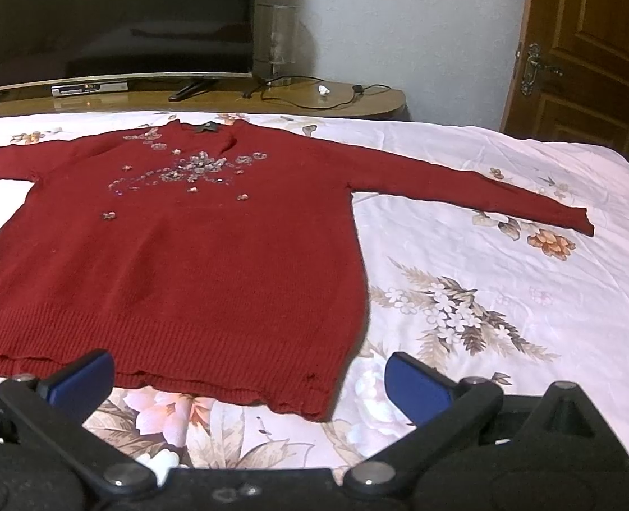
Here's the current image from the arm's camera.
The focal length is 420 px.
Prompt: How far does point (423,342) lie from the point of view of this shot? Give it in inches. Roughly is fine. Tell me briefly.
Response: The z-distance from the camera to point (423,342) is 14 in.

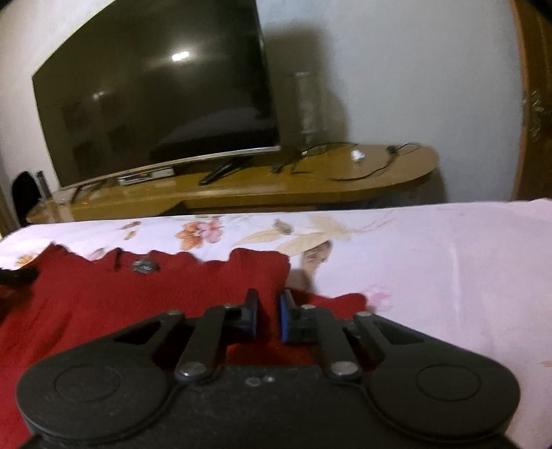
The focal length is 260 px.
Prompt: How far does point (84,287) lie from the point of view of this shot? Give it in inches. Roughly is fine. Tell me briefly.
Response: The z-distance from the camera to point (84,287) is 8 in.

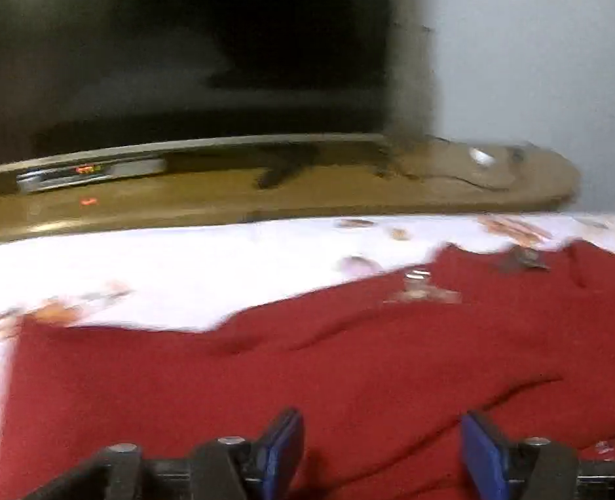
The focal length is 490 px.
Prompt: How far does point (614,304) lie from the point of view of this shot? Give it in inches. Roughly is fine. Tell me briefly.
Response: The z-distance from the camera to point (614,304) is 11 in.

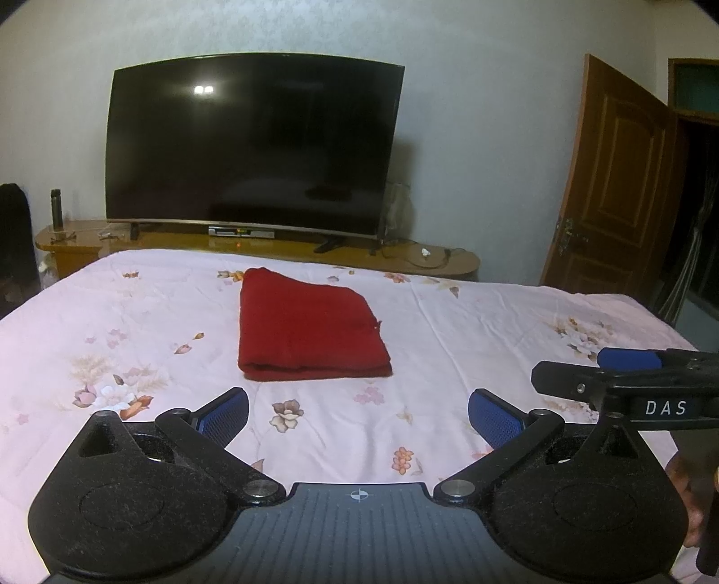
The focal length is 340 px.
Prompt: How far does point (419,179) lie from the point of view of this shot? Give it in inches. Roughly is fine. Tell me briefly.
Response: The z-distance from the camera to point (419,179) is 57 in.

